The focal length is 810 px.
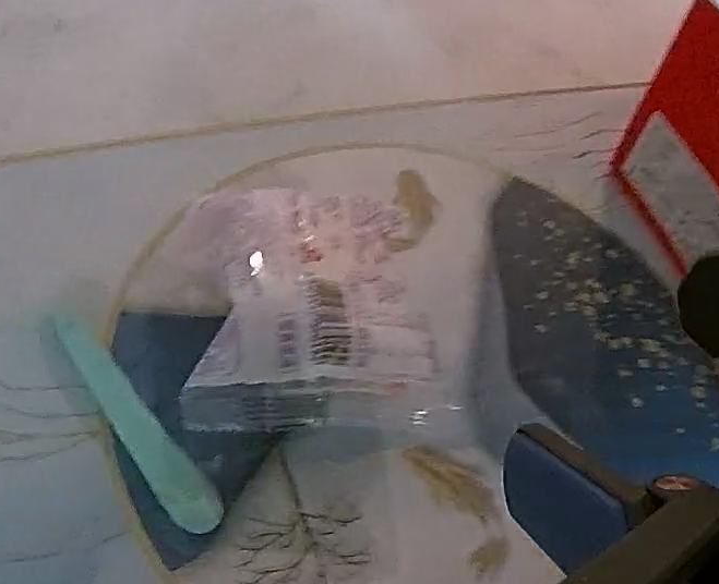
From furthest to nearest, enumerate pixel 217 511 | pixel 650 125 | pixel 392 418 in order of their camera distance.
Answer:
pixel 650 125 → pixel 392 418 → pixel 217 511

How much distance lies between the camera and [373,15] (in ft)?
1.419

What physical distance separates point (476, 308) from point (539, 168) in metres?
0.101

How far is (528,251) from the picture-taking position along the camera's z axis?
1.128ft

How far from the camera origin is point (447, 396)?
0.287 metres

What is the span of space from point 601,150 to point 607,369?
14.0cm

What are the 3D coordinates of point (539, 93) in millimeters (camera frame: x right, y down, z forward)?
(99, -105, 425)

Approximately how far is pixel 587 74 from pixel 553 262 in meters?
0.162

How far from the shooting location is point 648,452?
294 mm

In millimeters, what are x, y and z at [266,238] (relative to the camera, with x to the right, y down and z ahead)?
(-29, -17, 254)

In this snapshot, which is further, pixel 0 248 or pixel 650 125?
pixel 650 125

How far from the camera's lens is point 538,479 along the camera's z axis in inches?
4.97

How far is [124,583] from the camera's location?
0.217 metres

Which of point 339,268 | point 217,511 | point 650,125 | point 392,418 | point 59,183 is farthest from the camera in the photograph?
point 650,125

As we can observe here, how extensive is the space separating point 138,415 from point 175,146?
13.1 cm

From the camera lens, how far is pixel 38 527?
0.721 ft

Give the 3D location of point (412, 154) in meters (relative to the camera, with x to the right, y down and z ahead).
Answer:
(0.025, -0.062, 0.365)

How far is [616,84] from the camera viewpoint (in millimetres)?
454

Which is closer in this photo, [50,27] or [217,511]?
[217,511]

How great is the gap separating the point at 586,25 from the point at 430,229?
23.9 centimetres

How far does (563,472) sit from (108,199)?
0.233 meters

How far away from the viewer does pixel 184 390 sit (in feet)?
0.786

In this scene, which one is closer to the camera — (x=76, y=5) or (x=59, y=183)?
(x=59, y=183)
